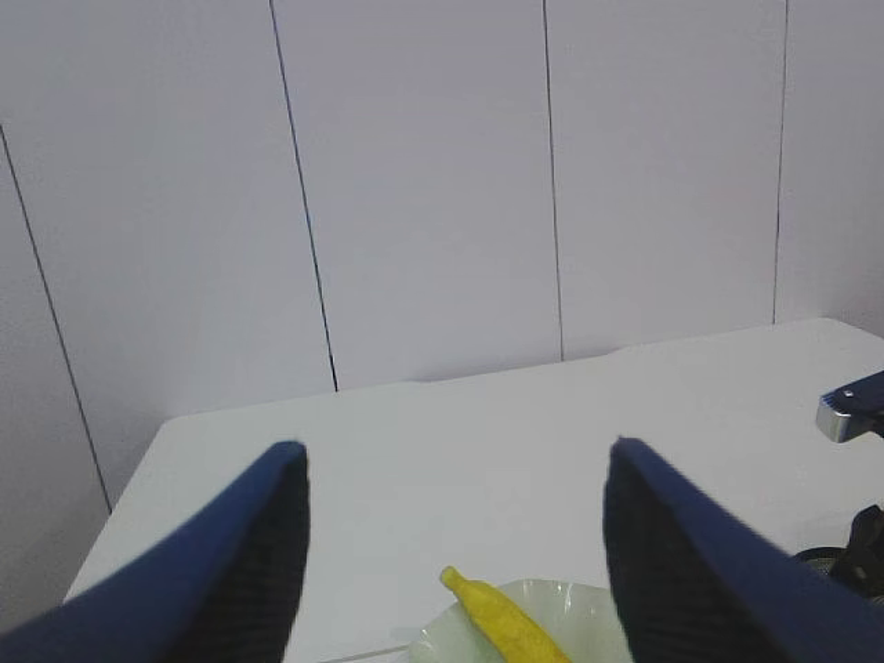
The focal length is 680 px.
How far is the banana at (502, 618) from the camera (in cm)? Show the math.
Physical size ≈ 3.3 cm
Endpoints: (484, 634), (516, 606)
Apparent size = √((516 - 484)² + (634 - 606)²) = 43 px
Depth = focal length · physical size / apparent size = 680 · 3.3 / 43 = 52.2 cm
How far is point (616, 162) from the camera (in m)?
1.09
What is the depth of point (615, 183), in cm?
109.6
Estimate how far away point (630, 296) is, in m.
1.16
